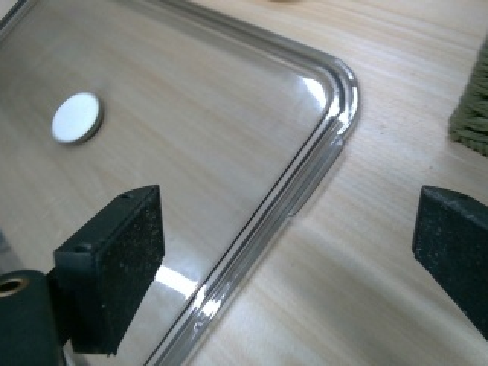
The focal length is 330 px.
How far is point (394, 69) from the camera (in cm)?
15.8
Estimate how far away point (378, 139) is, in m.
0.149
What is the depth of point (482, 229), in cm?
7.0
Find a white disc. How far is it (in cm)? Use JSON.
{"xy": [78, 118], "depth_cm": 20.7}
